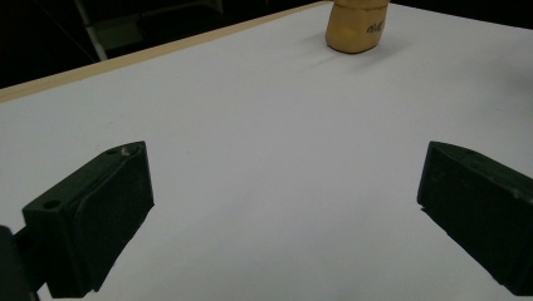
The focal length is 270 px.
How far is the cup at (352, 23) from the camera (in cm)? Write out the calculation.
Physical span ≈ 7.5 cm
Opposite edges: (329, 19), (382, 29)
Apparent span = sqrt((382 - 329)^2 + (29 - 19)^2) = 54 px
Distance = focal length * physical span / apparent span = 270 * 7.5 / 54 = 37.5 cm
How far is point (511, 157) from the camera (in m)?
0.228
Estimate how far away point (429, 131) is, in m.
0.257
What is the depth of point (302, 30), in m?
0.468
